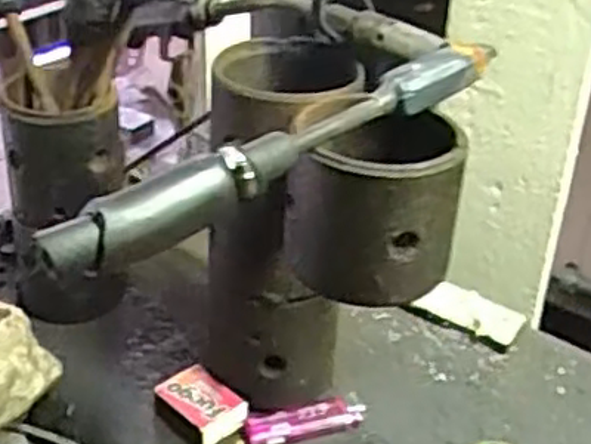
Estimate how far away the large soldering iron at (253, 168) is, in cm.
41.7
